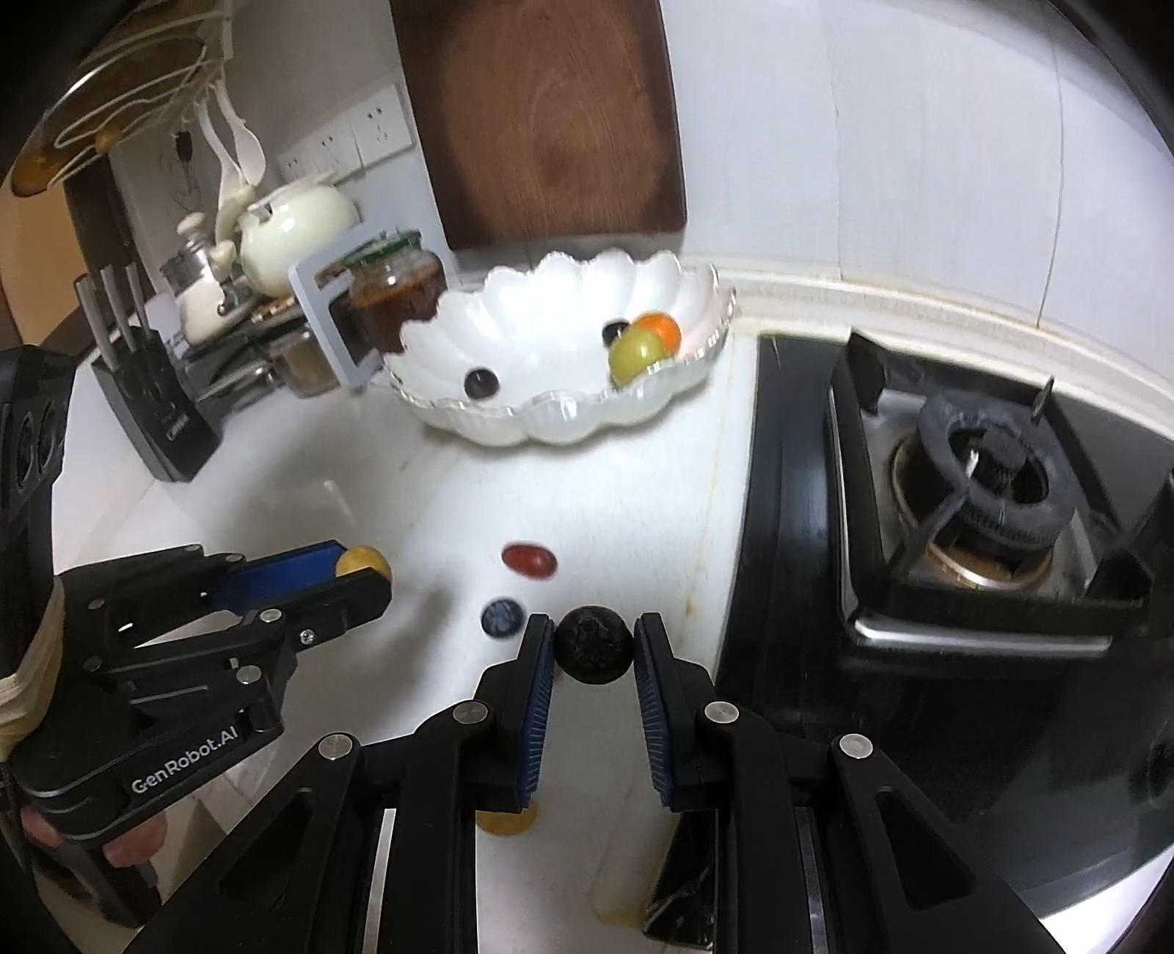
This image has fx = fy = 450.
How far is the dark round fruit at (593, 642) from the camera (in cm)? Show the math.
True span ≈ 2.2 cm
Opposite edges: (593, 605), (593, 685)
Apparent span = 685 - 605 = 80 px
Distance = focal length * true span / apparent span = 450 * 2.2 / 80 = 12.4 cm
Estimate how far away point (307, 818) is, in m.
0.050
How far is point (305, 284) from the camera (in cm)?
33.6
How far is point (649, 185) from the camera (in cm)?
33.0
